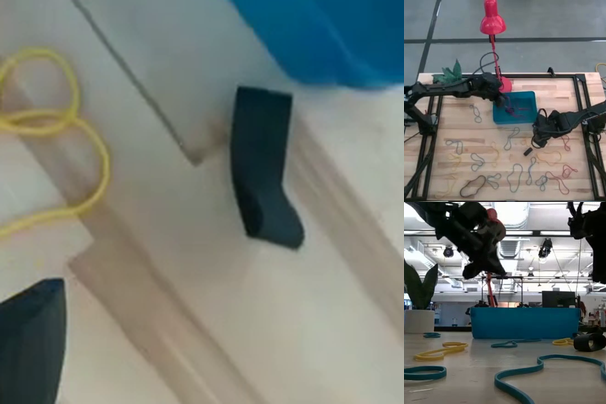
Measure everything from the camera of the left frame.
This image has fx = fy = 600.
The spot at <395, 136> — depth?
It's roughly 8.9 in from the lens.
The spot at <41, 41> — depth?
It's roughly 8.3 in from the lens.
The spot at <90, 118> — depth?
It's roughly 8.4 in from the lens.
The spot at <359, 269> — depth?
It's roughly 8.9 in from the lens.
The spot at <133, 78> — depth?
It's roughly 8.5 in from the lens.
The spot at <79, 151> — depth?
It's roughly 8.4 in from the lens.
